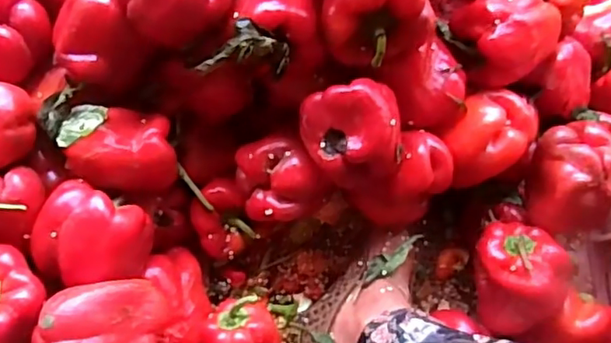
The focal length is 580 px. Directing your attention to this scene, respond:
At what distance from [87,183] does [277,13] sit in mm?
238

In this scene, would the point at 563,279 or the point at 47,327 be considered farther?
the point at 563,279

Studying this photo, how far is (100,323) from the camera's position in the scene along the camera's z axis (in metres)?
0.475

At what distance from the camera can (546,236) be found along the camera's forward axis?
56.8 cm

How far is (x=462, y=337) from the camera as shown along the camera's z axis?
0.468 meters

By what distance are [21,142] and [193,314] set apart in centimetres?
23.5

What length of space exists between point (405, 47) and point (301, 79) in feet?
0.317

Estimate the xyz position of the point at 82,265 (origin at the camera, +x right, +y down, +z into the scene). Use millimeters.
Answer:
(-200, 84, 510)

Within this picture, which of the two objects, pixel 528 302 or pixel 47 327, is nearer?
pixel 47 327

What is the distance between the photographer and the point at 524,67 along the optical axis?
0.566m

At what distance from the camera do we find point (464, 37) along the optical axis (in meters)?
0.573

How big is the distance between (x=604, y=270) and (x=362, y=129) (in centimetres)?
34.1

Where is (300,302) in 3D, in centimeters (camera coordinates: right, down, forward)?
(-0.7, 14.1, 62.6)

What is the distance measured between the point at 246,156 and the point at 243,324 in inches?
6.18

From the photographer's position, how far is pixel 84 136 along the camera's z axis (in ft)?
1.744

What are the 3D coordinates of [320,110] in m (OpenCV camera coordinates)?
(0.012, -0.053, 0.504)

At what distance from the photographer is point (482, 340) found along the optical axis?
45.9 cm

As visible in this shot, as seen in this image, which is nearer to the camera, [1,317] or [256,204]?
[1,317]

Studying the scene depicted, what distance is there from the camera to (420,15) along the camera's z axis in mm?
493

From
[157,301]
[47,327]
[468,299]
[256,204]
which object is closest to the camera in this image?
[47,327]

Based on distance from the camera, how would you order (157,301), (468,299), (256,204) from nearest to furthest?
(157,301), (256,204), (468,299)

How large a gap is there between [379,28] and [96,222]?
29.7 centimetres

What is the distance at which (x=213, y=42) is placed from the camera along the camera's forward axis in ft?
1.759
